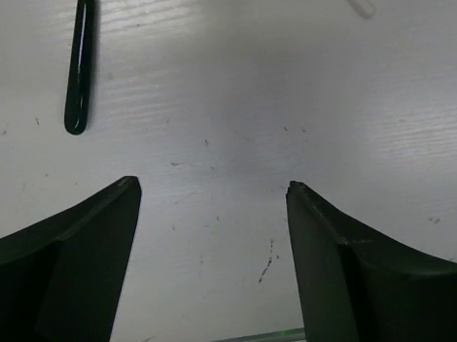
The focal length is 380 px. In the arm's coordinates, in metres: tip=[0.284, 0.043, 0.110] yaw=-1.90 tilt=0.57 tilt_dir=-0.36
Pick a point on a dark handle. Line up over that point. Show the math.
Dark handle: pixel (83, 51)
Spot straight below the gripper: (215, 123)
Gap right in the image ≈ -0.076 m
Gap up in the image ≈ 0.045 m
Image right, in the arm's axes = (cos(yaw), sin(yaw)) = (cos(-1.90), sin(-1.90)) = (-0.323, -0.946)
Image up, in the arm's axes = (-sin(yaw), cos(yaw)) = (0.946, -0.323)
Move = gap right × image right + gap up × image up = -0.076 × (-0.323, -0.946) + 0.045 × (0.946, -0.323) = (0.067, 0.057) m
Goal = tip + move = (0.284, 0.043) + (0.067, 0.057) = (0.351, 0.100) m
Distance to move = √(0.067² + 0.057²) = 0.088 m
Lined up before the move (within 0.02 m)? 0.088 ≥ 0.02, so no
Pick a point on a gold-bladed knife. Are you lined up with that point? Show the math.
Gold-bladed knife: pixel (78, 95)
Spot straight below the gripper: (215, 123)
Gap right in the image ≈ -0.081 m
Gap up in the image ≈ 0.020 m
Image right, in the arm's axes = (cos(yaw), sin(yaw)) = (cos(-1.90), sin(-1.90)) = (-0.323, -0.946)
Image up, in the arm's axes = (-sin(yaw), cos(yaw)) = (0.946, -0.323)
Move = gap right × image right + gap up × image up = -0.081 × (-0.323, -0.946) + 0.020 × (0.946, -0.323) = (0.045, 0.070) m
Goal = tip + move = (0.284, 0.043) + (0.045, 0.070) = (0.329, 0.113) m
Distance to move = √(0.045² + 0.070²) = 0.083 m
Lined up (within 0.02 m)? 0.083 ≥ 0.02, so no
